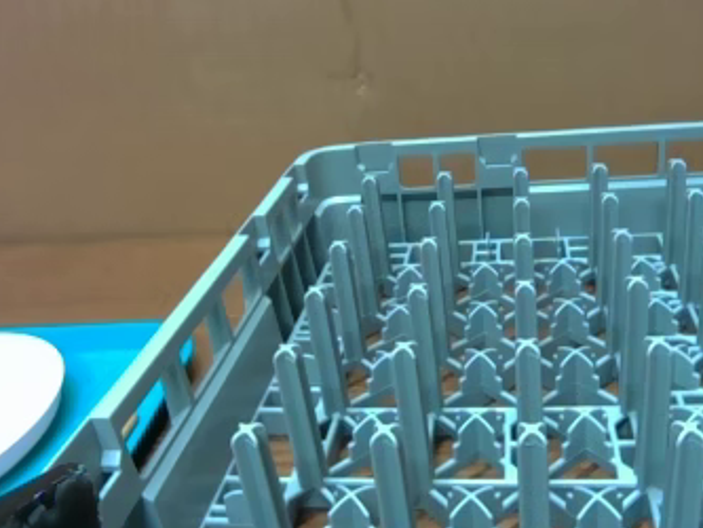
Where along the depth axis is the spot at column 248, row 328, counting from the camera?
approx. 0.390 m
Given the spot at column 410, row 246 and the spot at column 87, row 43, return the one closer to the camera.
the spot at column 410, row 246
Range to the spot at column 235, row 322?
approx. 0.414 m
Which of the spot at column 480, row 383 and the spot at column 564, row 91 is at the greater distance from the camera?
the spot at column 564, row 91
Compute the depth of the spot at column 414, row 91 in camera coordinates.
approx. 0.580 m
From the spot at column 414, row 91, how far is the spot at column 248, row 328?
approx. 0.286 m
